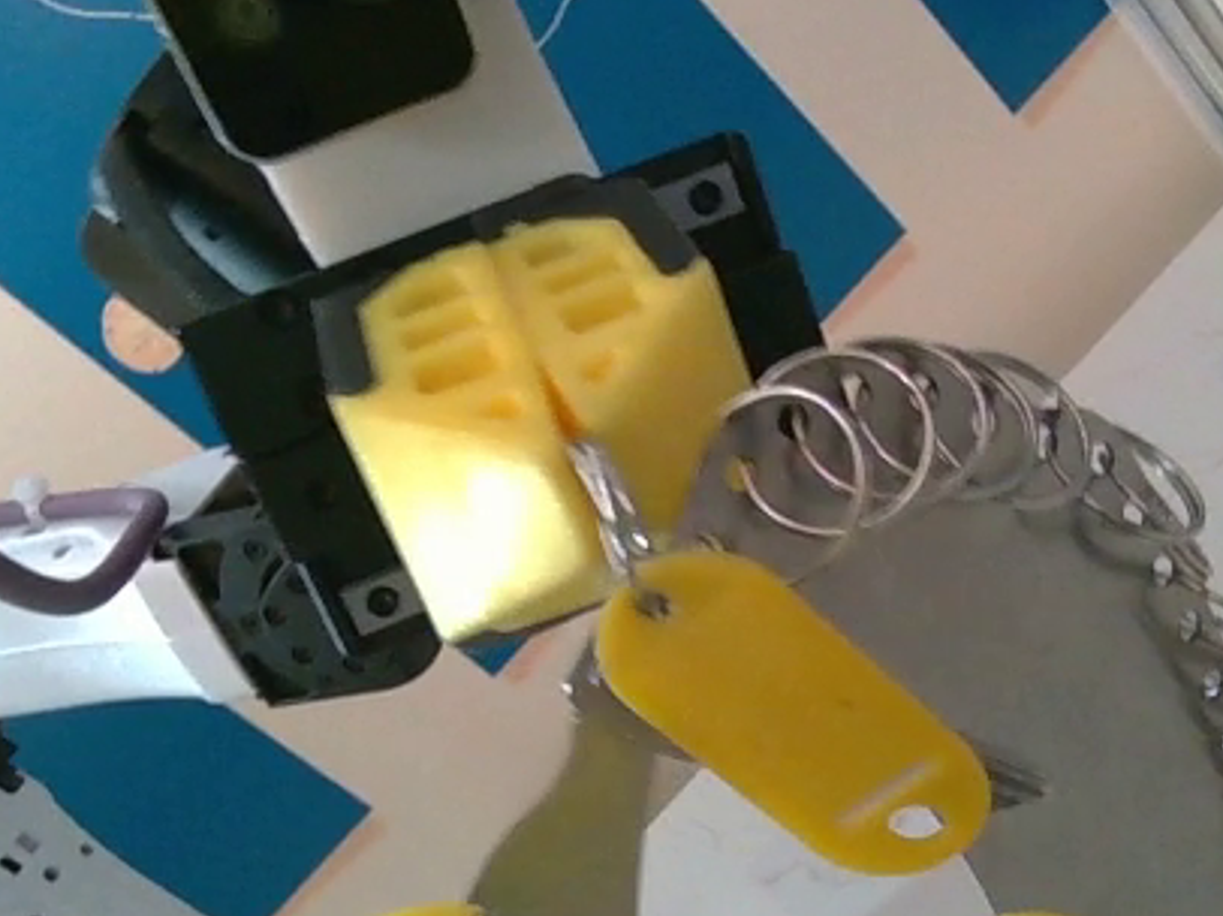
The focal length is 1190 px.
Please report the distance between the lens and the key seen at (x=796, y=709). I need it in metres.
The depth of the key seen at (x=796, y=709) is 0.122 m.
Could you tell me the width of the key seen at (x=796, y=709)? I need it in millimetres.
For the key seen at (x=796, y=709), the width is 20 mm.
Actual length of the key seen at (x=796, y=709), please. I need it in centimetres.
The estimated length of the key seen at (x=796, y=709) is 4.6 cm.
